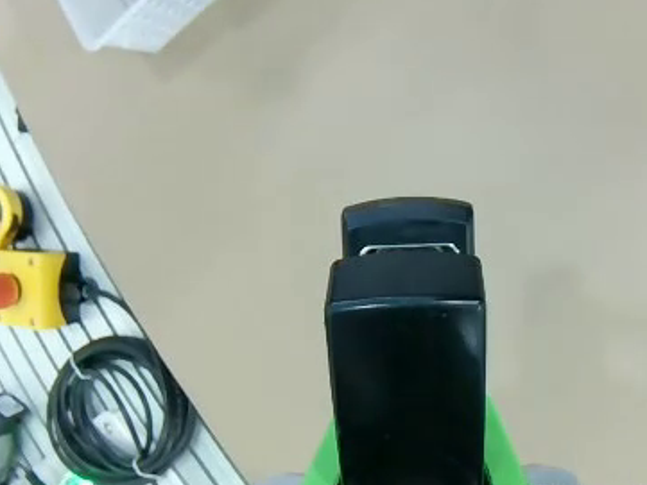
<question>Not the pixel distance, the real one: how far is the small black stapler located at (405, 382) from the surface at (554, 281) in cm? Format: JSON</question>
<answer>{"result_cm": 28.4}</answer>
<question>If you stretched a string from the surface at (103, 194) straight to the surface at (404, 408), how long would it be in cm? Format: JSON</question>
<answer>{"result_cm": 39.1}</answer>
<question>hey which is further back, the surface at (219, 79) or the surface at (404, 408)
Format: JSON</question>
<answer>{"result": "surface at (219, 79)"}</answer>
